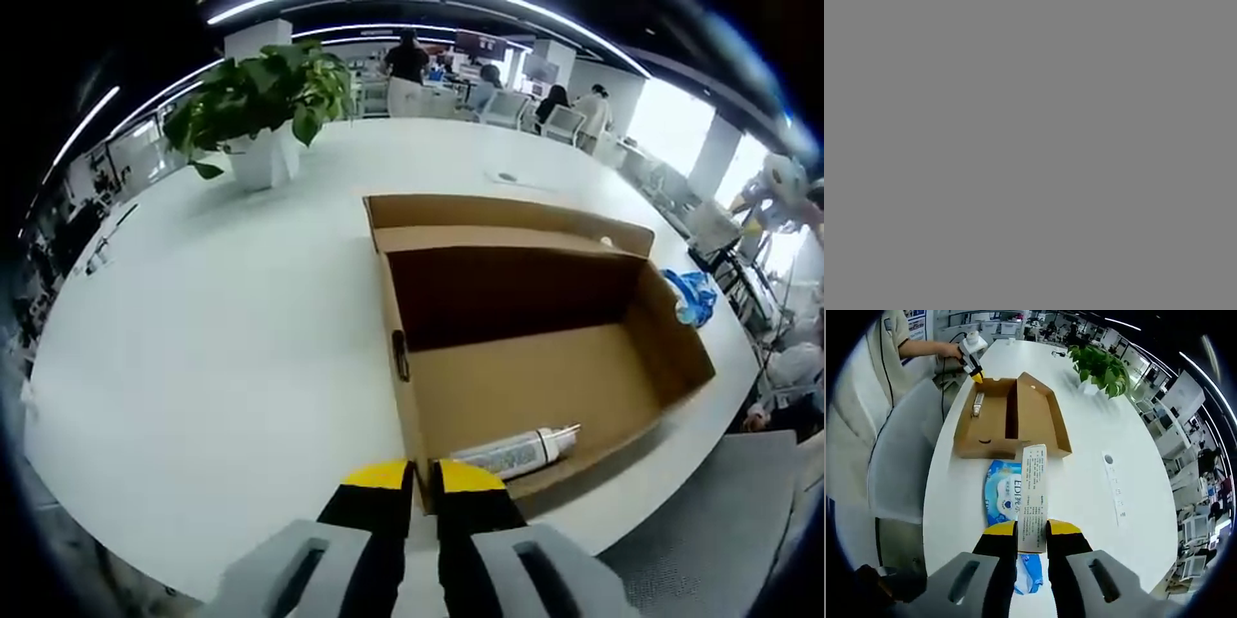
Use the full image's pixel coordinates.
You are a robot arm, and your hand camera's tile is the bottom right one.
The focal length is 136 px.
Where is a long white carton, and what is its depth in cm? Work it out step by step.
Position in the image: (1033, 497)
Endpoints: (1020, 498), (1047, 499)
Span in pixels = sqrt((1047 - 1020)^2 + (499 - 498)^2) = 27 px
Real span: about 2.5 cm
Distance from the camera = focal length * real span / span in pixels = 136 * 2.5 / 27 = 12.6 cm
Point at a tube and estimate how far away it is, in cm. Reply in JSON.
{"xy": [978, 405], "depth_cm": 40.9}
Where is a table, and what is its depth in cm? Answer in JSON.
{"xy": [1108, 503], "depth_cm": 36.6}
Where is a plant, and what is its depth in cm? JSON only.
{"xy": [1099, 364], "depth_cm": 45.4}
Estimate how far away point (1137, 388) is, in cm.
295.0
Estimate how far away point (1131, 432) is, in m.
0.59
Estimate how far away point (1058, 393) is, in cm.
59.0
